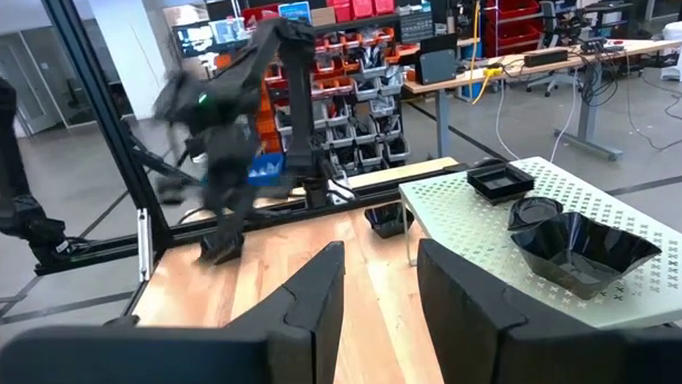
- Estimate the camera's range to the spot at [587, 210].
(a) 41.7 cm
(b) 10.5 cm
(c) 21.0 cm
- a
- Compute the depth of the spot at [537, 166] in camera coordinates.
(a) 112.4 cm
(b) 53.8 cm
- b
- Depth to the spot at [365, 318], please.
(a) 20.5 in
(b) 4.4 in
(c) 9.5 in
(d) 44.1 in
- a
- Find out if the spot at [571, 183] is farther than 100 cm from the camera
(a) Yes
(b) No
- b
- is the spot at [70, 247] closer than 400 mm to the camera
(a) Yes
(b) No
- b
